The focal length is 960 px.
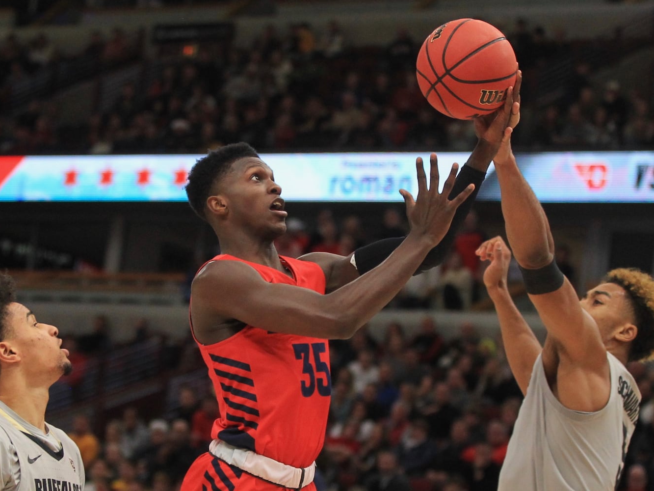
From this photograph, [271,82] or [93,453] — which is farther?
[271,82]

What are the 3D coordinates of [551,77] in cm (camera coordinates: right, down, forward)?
(379, -283, 1628)

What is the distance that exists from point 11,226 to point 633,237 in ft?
42.1

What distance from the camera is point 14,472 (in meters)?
3.27

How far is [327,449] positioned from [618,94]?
8.13 m

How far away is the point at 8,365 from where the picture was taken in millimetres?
3529

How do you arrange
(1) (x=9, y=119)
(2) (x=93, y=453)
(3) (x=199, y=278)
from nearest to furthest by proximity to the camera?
1. (3) (x=199, y=278)
2. (2) (x=93, y=453)
3. (1) (x=9, y=119)

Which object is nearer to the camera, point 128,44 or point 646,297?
point 646,297

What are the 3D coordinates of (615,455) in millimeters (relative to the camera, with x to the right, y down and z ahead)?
(1195, 871, 3987)

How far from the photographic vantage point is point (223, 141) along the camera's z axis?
1686 centimetres

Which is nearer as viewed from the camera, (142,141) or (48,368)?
(48,368)

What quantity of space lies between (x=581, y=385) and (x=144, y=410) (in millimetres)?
11441

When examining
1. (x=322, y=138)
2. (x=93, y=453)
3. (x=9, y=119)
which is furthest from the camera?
(x=9, y=119)

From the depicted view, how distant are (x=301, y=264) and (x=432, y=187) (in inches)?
30.9

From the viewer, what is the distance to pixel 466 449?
32.0ft

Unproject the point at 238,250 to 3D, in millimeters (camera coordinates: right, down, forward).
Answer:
(-331, 19, 3582)

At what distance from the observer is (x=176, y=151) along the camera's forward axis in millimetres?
17062

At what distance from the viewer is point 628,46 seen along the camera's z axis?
1699 cm

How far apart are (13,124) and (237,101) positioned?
5162 mm

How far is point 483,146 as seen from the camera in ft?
12.0

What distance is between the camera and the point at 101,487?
34.1 ft

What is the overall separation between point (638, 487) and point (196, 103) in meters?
12.1

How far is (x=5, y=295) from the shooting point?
3636 mm
